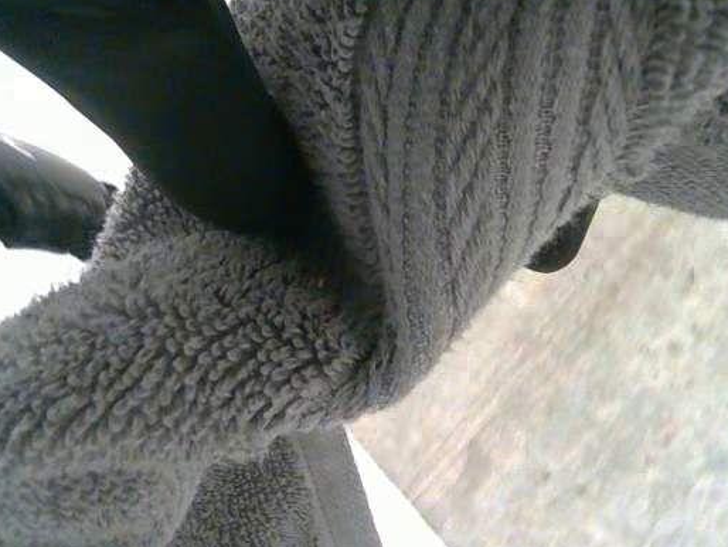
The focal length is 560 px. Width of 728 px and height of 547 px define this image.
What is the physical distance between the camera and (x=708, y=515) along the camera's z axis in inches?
21.87

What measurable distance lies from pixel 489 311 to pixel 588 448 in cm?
19.3

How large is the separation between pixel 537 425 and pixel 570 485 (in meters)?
0.071

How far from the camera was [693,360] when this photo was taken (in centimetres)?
58.2

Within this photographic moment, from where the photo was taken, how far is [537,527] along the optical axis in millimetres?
635

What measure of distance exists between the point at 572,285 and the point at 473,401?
7.35 inches

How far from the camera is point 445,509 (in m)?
0.694

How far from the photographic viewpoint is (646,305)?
61.4 cm

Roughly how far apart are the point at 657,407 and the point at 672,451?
45 mm

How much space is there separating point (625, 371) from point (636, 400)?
0.032m

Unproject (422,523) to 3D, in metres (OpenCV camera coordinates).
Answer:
(0.073, 0.310, 0.699)

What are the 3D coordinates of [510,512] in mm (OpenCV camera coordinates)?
(171, 277, 654)

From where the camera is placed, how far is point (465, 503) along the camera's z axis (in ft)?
2.239

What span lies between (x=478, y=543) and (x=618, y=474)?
18.5 centimetres

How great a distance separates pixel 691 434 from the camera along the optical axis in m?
0.573

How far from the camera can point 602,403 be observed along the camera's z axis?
621 millimetres

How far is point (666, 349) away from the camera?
0.597 meters

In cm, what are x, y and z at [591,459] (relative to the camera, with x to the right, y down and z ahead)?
(25.2, 20.6, 61.8)
